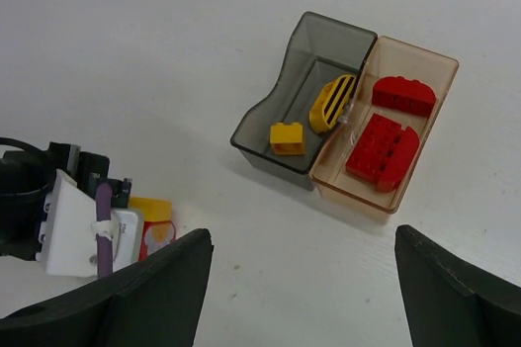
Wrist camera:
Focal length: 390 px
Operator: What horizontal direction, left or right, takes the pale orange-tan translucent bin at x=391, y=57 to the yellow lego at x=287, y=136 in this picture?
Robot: Left
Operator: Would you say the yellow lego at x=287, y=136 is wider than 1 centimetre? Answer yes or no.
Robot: Yes
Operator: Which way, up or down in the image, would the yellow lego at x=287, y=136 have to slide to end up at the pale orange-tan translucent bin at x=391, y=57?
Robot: Up
